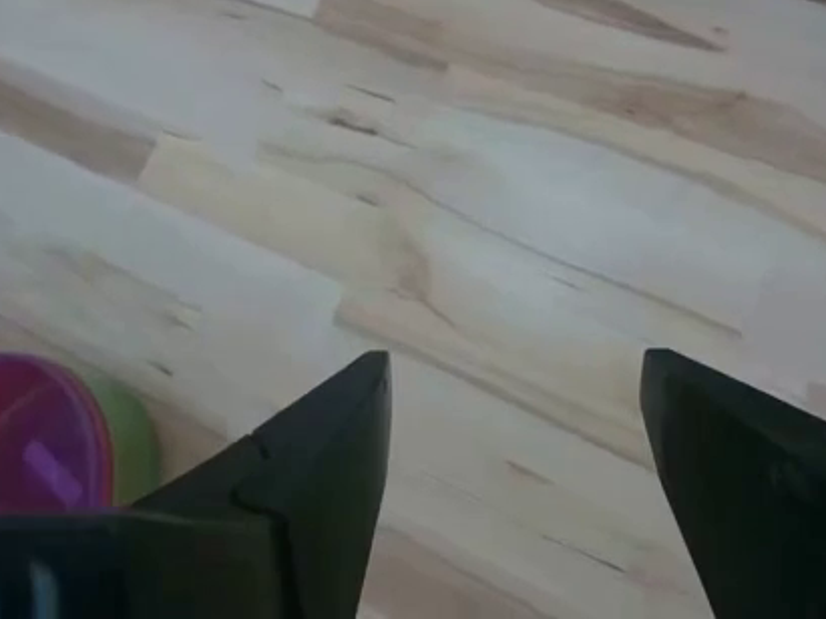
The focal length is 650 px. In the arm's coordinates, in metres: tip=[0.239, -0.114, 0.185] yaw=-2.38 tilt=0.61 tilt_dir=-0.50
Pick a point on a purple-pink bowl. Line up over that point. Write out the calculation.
Purple-pink bowl: pixel (1, 437)
Going straight down, the gripper lands at: (569, 393)
Error right in the image ≈ -0.287 m
Error up in the image ≈ -0.022 m
Image right, in the arm's axes = (cos(yaw), sin(yaw)) = (cos(-2.38), sin(-2.38)) = (-0.724, -0.690)
Image up, in the arm's axes = (-sin(yaw), cos(yaw)) = (0.690, -0.724)
Move = error right * image right + error up * image up = -0.287 * (-0.724, -0.690) + (-0.022) * (0.690, -0.724) = (0.193, 0.214) m
New position = tip + move = (0.239, -0.114) + (0.193, 0.214) = (0.432, 0.100) m
Distance to move = sqrt(0.193^2 + 0.214^2) = 0.288 m
Already lined up (within 0.02 m)? 0.288 >= 0.02, so no
